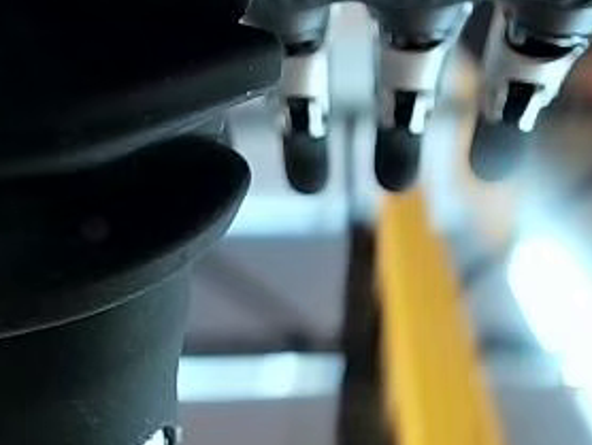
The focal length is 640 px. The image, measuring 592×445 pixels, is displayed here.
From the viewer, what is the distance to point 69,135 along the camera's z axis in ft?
0.19

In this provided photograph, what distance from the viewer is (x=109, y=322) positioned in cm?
7.2

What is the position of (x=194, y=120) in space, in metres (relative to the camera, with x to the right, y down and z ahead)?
(-0.011, -0.010, 0.068)

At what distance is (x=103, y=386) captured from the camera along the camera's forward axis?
0.248 feet

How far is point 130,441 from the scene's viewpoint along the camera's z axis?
0.08 meters

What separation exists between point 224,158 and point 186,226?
0.039ft

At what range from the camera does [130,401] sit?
80 millimetres

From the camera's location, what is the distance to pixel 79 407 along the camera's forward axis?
7.5 cm

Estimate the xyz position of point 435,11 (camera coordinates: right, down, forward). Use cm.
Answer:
(3.4, -5.1, 15.9)

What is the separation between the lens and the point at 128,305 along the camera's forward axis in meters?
0.07

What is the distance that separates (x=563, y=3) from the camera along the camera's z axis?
0.13m

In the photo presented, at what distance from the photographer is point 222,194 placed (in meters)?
0.07

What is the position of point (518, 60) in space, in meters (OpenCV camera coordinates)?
(0.059, -0.043, 0.172)

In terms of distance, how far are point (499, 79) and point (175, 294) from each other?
131 millimetres
